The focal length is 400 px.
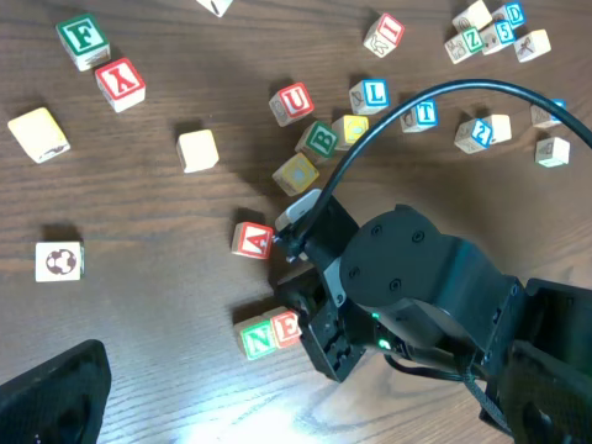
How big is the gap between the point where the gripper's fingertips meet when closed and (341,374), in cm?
22.8

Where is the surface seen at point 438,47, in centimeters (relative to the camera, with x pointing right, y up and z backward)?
(18.6, 22.8, -51.8)

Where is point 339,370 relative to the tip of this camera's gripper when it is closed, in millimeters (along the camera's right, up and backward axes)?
(33, -79, -208)

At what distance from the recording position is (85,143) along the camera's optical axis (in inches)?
14.11

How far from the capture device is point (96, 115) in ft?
1.193

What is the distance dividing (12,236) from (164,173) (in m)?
0.134

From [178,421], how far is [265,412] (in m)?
0.085

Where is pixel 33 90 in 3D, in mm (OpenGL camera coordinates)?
(-227, 114, -347)

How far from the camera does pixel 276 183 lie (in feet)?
1.384

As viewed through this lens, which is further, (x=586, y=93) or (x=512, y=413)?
(x=586, y=93)

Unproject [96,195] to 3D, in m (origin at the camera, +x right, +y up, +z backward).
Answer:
(-0.178, 0.024, -0.358)

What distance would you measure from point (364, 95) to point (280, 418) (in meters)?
0.350

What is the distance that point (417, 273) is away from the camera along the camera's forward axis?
19.5 centimetres

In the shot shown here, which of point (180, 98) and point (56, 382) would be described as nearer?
point (56, 382)

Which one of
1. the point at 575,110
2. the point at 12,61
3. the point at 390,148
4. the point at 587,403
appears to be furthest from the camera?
the point at 575,110

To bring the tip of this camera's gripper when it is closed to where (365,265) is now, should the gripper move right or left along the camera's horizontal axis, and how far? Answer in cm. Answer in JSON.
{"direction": "right", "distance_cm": 3.8}

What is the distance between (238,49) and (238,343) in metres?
0.299

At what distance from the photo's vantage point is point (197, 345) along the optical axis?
0.381 metres

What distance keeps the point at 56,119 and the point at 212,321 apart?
0.230m

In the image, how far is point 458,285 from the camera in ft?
0.602

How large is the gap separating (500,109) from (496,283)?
43.9 centimetres

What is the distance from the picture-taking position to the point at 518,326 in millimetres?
217

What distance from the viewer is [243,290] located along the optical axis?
401 mm

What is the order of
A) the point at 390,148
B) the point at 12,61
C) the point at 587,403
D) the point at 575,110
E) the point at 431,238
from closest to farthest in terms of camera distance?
1. the point at 587,403
2. the point at 431,238
3. the point at 12,61
4. the point at 390,148
5. the point at 575,110

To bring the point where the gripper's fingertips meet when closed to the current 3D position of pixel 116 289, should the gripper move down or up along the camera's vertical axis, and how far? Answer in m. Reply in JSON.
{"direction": "down", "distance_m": 0.026}

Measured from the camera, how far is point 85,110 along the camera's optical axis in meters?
0.361

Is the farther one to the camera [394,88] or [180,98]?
[394,88]
